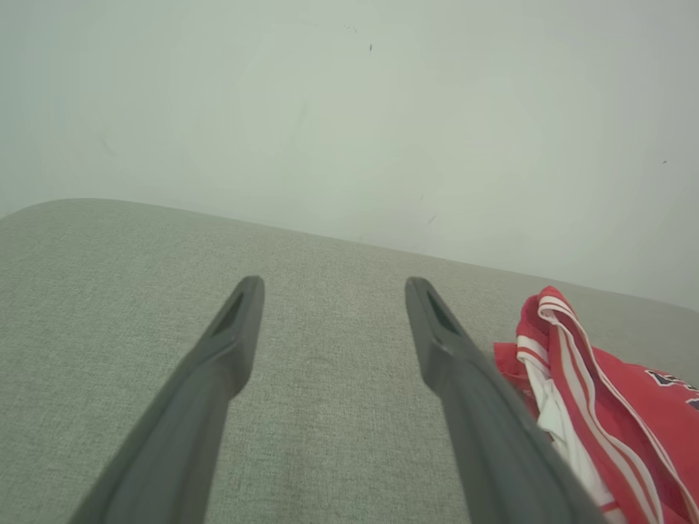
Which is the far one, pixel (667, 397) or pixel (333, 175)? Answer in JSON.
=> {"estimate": "pixel (333, 175)"}
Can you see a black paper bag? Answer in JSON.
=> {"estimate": false}
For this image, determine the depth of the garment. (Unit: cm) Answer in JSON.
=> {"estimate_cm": 22.5}
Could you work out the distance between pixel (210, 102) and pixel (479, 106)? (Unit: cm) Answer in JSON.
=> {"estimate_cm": 43.8}
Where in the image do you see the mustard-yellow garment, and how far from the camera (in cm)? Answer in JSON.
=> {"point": null, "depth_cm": null}
